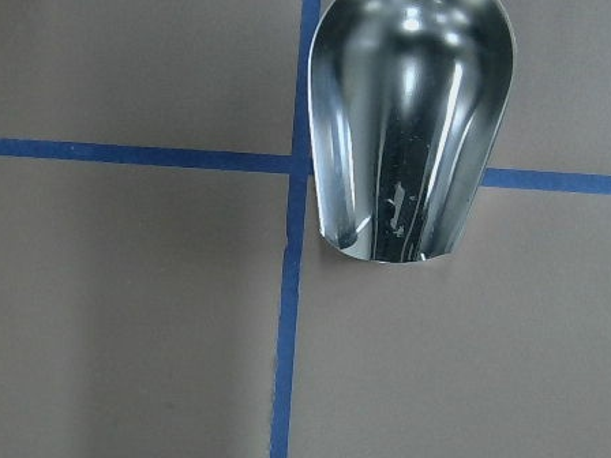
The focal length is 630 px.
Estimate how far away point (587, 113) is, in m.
0.335
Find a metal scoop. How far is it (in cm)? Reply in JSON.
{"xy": [407, 119], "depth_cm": 31.8}
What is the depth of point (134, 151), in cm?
35.1
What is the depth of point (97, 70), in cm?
35.0
